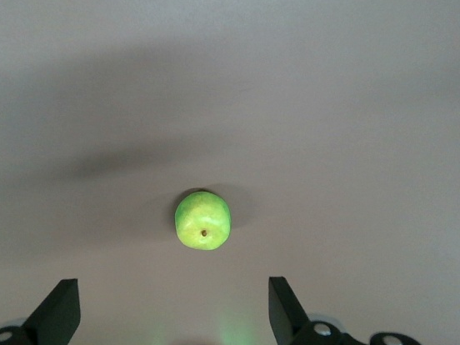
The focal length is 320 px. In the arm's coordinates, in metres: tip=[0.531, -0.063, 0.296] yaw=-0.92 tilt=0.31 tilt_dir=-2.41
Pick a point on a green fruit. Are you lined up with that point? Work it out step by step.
Green fruit: at (202, 214)
Going straight down, the gripper lands at: (179, 119)
Error right in the image ≈ 0.028 m
Error up in the image ≈ -0.117 m
Image right, in the arm's axes = (cos(yaw), sin(yaw)) = (cos(-0.92), sin(-0.92)) = (0.606, -0.796)
Image up, in the arm's axes = (-sin(yaw), cos(yaw)) = (0.796, 0.606)
Move = error right * image right + error up * image up = 0.028 * (0.606, -0.796) + (-0.117) * (0.796, 0.606) = (-0.076, -0.093) m
Goal = tip + move = (0.531, -0.063) + (-0.076, -0.093) = (0.455, -0.156) m
Length of the move = sqrt((-0.076)^2 + (-0.093)^2) = 0.120 m
Lined up (within 0.02 m)? 0.120 >= 0.02, so no
